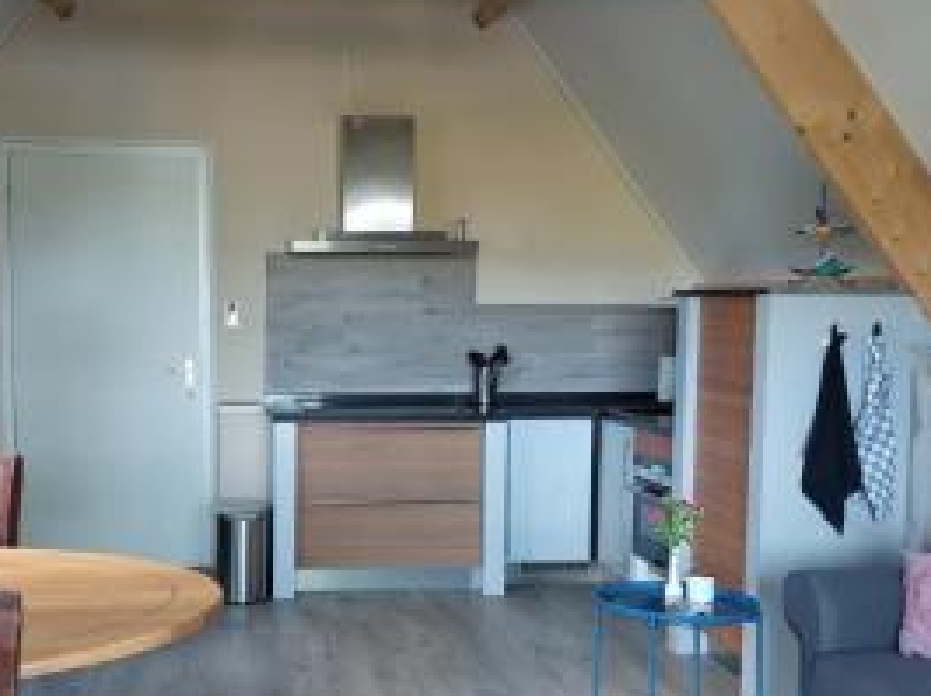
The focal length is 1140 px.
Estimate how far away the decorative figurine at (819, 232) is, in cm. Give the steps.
Edges: (821, 183), (821, 279)
Physical size ~ 34.6 cm
Apparent size = 279 - 183 = 96 px
Depth = focal length * physical size / apparent size = 1140 * 34.6 / 96 = 410.9 cm
